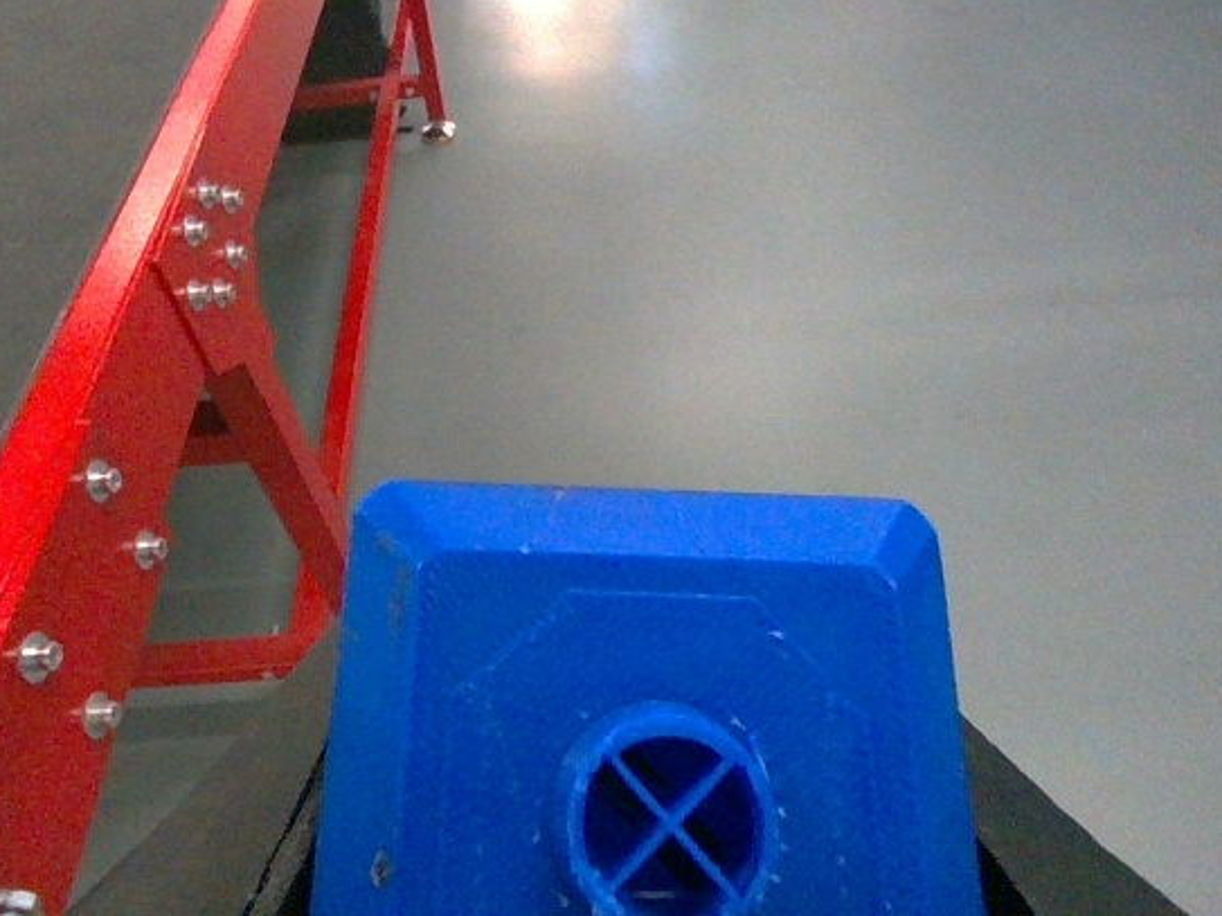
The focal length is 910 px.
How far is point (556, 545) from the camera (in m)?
0.064
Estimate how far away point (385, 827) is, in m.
0.061
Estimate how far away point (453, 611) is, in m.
0.063
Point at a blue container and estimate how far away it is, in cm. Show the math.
Position in the image: (620, 703)
Edge pixels: (336, 698), (955, 698)
Span in pixels = 955 - 336 = 619 px
Actual span ≈ 4.6 cm
Distance from the camera = focal length × actual span / span in pixels = 910 × 4.6 / 619 = 6.8 cm
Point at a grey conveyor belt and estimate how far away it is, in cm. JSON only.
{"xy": [1, 21], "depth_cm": 80.0}
